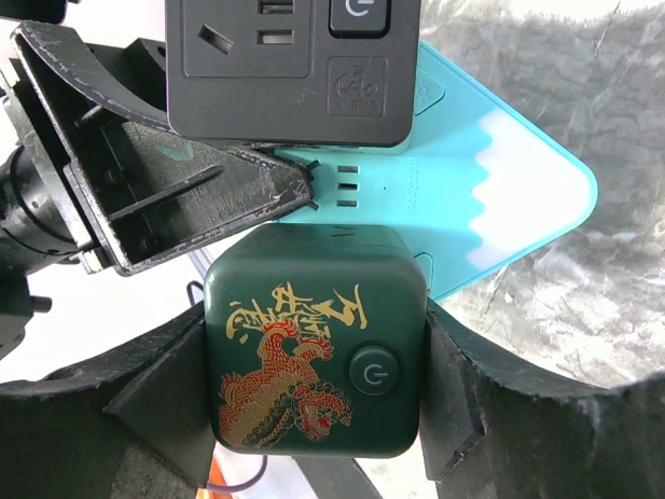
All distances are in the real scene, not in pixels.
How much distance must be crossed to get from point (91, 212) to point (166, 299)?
673 mm

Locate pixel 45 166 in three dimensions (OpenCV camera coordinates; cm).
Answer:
(-11.4, -3.3, 16.8)

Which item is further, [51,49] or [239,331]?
[51,49]

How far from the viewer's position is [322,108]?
0.09 m

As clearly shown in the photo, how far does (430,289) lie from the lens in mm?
158

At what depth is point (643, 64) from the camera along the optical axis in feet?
0.49

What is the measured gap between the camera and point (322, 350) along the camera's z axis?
0.09 meters

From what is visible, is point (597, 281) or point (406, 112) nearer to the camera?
point (406, 112)

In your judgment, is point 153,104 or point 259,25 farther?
point 153,104

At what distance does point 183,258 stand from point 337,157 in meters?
0.68

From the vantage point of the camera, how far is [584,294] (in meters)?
0.19

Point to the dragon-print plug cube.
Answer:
(317, 360)

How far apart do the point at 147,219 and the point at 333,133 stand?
4.31 inches

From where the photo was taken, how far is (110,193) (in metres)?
0.16

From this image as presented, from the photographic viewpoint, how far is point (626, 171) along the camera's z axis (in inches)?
6.39

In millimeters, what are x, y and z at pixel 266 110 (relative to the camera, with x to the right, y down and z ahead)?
(-15, -31, 95)

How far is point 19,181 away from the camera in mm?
193
